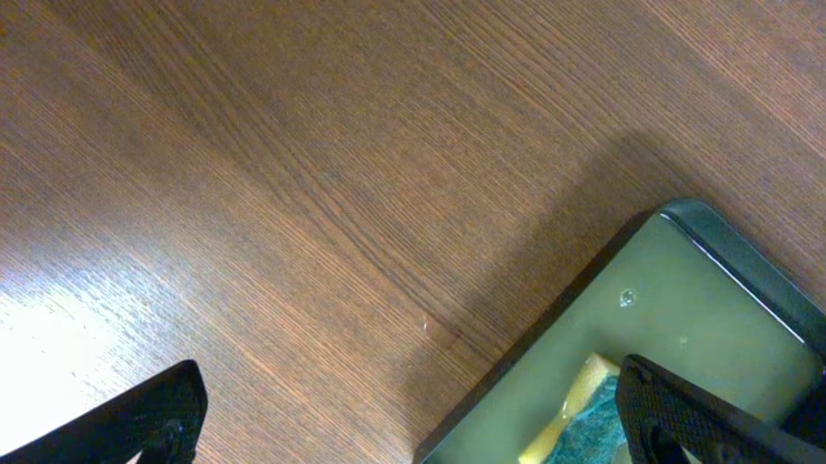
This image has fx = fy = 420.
* **the yellow sponge distance to camera:** 0.292 m.
* **lateral gap to the yellow sponge:** 0.129 m right.
